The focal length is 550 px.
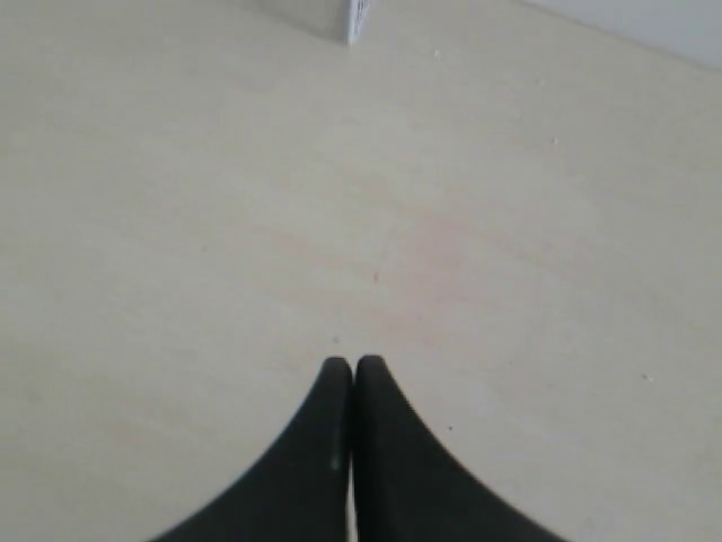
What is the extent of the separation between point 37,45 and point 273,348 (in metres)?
0.315

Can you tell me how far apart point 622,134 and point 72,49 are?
448mm

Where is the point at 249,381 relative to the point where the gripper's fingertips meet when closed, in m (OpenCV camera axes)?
(-0.067, 0.050, 0.225)

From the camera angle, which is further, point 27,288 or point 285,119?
point 285,119

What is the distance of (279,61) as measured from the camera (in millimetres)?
460

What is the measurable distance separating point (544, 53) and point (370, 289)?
0.903ft

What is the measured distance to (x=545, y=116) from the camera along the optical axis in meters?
0.459

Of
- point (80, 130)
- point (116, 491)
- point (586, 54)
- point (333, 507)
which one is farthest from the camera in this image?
point (586, 54)

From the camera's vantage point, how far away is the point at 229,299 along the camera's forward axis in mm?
367

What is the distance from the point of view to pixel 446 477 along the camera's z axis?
0.074 m

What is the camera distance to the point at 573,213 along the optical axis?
1.376 feet

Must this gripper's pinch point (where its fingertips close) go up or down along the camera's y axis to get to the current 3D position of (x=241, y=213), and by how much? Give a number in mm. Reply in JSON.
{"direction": "up", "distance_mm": 57}

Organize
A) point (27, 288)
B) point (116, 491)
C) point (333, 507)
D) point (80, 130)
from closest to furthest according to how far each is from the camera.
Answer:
1. point (333, 507)
2. point (116, 491)
3. point (27, 288)
4. point (80, 130)

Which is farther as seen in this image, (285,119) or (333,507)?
(285,119)

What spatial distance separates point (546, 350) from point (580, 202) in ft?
0.407

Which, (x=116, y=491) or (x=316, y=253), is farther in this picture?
(x=316, y=253)

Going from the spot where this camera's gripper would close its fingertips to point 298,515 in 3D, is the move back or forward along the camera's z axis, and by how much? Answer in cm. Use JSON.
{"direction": "back", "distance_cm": 5.7}

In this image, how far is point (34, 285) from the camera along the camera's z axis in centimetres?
36.0

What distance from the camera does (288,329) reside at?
1.185 feet

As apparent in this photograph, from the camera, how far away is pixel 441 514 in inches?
2.53

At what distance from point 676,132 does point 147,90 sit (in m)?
0.428

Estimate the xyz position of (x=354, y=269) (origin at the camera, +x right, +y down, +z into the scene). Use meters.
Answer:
(-0.003, 0.014, 0.384)

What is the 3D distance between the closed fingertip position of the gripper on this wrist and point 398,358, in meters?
0.243

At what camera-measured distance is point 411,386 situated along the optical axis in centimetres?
35.1

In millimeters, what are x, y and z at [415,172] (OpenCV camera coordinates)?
(43, -59, 424)

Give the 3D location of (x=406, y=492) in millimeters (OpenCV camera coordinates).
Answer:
(6, 30, 69)
